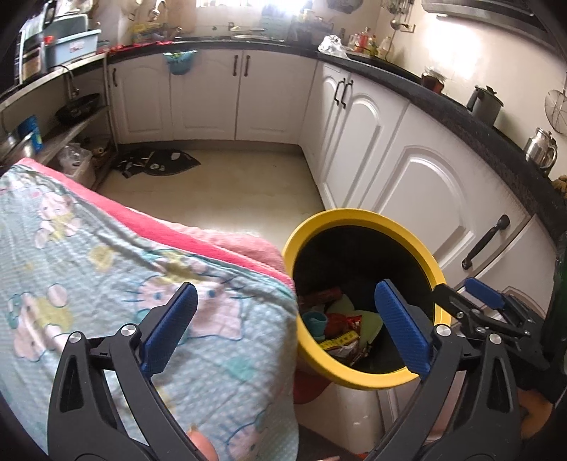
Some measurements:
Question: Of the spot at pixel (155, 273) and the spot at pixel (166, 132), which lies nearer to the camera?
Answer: spot at pixel (155, 273)

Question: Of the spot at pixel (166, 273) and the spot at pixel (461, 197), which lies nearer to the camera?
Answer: spot at pixel (166, 273)

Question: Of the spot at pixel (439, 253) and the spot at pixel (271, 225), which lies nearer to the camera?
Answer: spot at pixel (439, 253)

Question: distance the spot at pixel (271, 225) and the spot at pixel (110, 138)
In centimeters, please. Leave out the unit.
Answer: 123.2

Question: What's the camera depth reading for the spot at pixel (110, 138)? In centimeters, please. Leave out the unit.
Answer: 102.5

